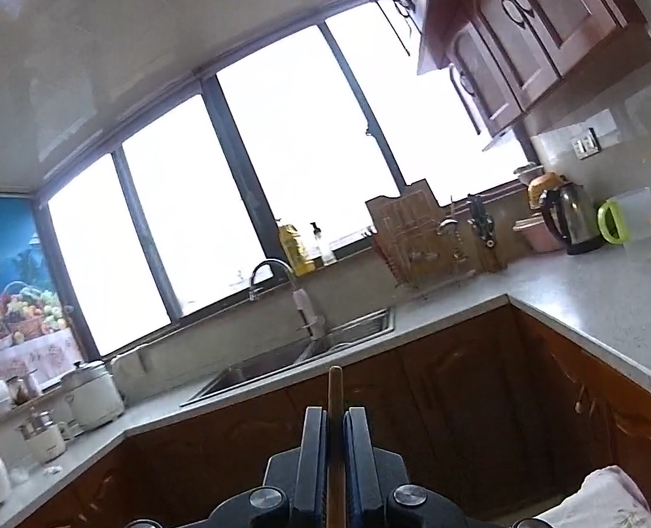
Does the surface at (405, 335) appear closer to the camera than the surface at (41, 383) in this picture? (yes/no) yes
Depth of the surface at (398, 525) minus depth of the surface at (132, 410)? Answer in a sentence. My estimate is -1577 mm.
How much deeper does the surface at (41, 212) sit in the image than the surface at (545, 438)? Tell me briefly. 1038 mm more distance.
